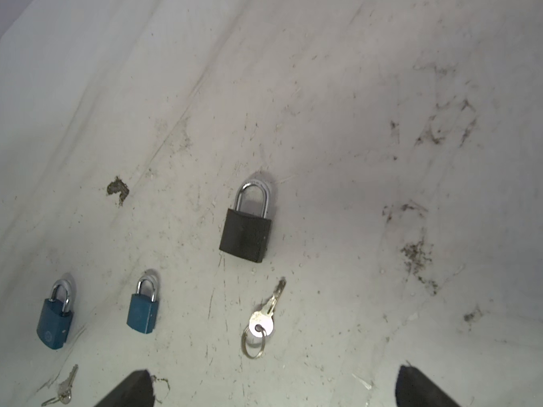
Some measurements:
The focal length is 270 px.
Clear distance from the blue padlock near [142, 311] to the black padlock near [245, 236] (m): 0.078
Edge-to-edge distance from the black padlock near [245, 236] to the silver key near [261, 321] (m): 0.018
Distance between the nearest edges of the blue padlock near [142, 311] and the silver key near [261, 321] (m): 0.086
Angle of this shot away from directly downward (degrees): 27
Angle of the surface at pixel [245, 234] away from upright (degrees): 85
